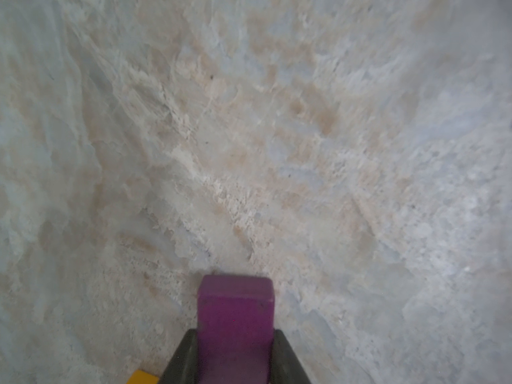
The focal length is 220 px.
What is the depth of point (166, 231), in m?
0.10
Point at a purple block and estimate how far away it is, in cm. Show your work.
Location: (236, 302)
Edges: (198, 338), (272, 338)
Apparent span = 272 - 198 = 74 px
Actual span ≈ 2.7 cm
Distance from the camera = focal length × actual span / apparent span = 220 × 2.7 / 74 = 8.0 cm
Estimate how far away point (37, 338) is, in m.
0.13
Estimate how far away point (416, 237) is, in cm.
7.9
